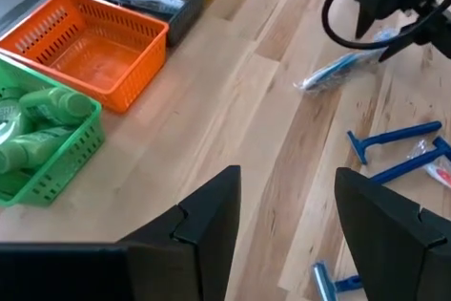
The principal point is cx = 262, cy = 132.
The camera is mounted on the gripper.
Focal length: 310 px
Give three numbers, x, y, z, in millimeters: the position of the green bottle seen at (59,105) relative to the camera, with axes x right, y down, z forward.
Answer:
(-181, -24, 275)
